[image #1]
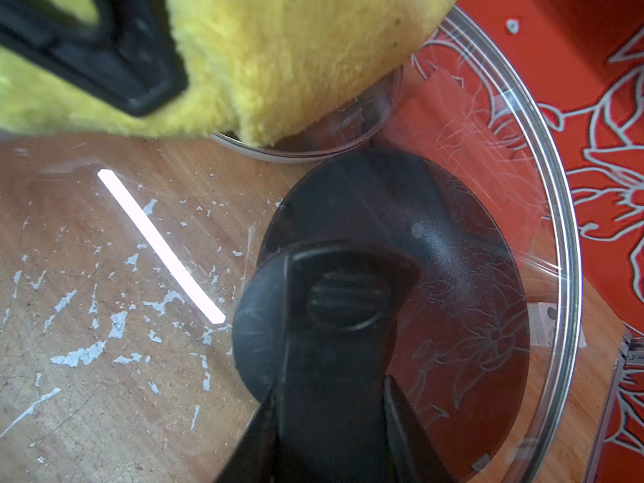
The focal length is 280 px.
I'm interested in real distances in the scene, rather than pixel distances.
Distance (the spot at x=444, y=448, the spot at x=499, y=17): 0.529 m
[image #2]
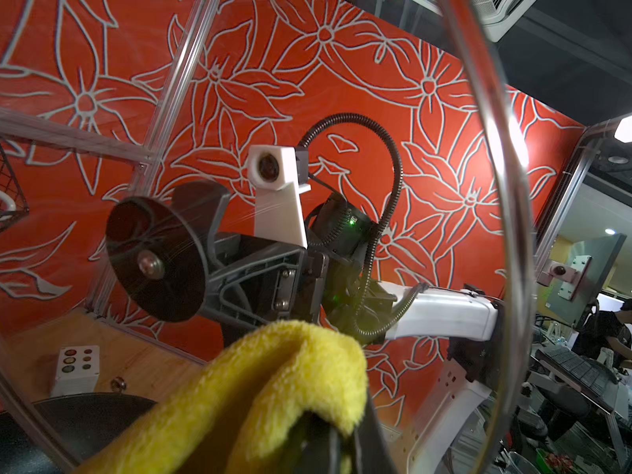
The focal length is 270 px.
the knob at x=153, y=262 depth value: 0.139 m
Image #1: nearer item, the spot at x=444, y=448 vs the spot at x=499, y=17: The spot at x=444, y=448
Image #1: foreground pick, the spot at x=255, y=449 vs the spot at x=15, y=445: The spot at x=255, y=449
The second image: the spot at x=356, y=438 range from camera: 0.069 m
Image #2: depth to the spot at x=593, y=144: 0.572 m
